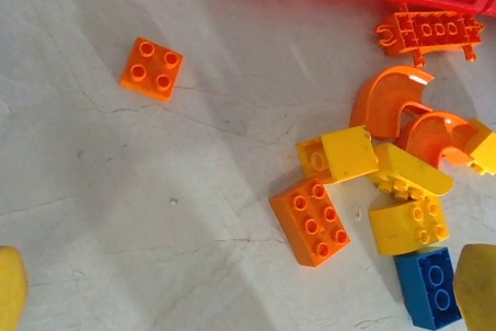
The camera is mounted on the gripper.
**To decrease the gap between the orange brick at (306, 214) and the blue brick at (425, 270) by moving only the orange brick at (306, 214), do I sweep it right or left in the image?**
right

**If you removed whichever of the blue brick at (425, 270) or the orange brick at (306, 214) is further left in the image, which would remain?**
the blue brick

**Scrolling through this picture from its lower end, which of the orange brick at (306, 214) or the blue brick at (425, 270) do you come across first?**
the blue brick

